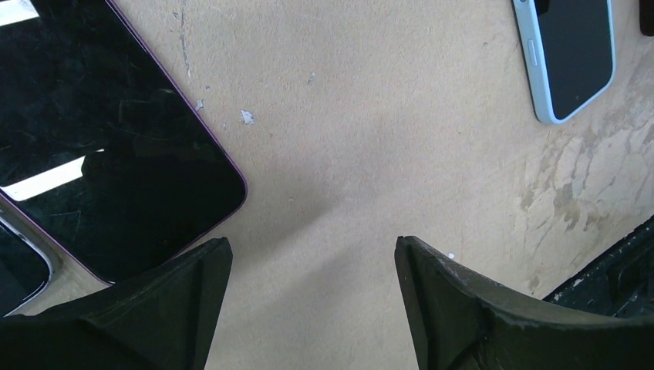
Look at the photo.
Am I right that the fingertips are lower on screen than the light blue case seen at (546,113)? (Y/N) Y.
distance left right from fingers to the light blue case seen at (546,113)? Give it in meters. My estimate is 0.155 meters right.
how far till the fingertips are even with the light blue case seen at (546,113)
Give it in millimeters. 107 millimeters or so.
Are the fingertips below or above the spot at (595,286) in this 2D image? In the 2D image, the fingertips are above the spot at (595,286).
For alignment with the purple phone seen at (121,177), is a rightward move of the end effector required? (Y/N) N
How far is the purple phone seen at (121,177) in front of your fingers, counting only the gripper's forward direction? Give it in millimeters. It's 8 millimeters.
